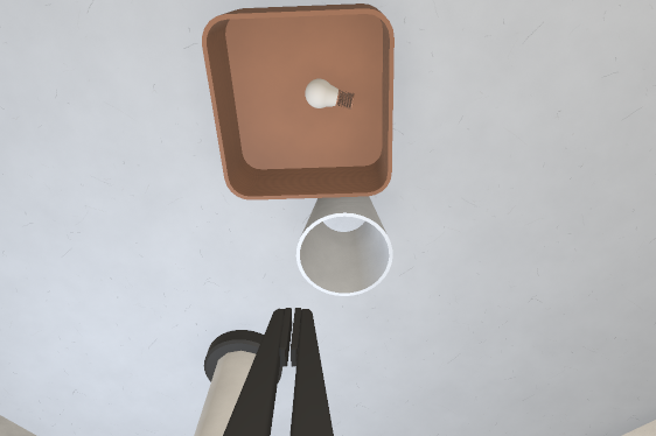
find the forward offset of the bulb at (327, 95) from the fingertips along the approach axis
Use a full sentence.
In the gripper's forward direction, the gap from the tips to the bulb at (327, 95) measures 295 millimetres.
Distance from the jaw tips to the bin at (279, 112) along the approach axis? Use a full sentence.
The along-axis distance from the fingertips to the bin at (279, 112) works out to 317 millimetres.
Camera view: the cup at (344, 246) left or right of the gripper? Use a full sentence.
The lateral correction needed for the cup at (344, 246) is to the right.
what correction lines the end effector up with the bulb at (327, 95)? horizontal and vertical
Use a full sentence.
Centering the claw on the bulb at (327, 95) means moving it 7 millimetres right and 4 millimetres up.
400 millimetres forward along the gripper axis — would that still leave it short of the cup at (344, 246)?
no
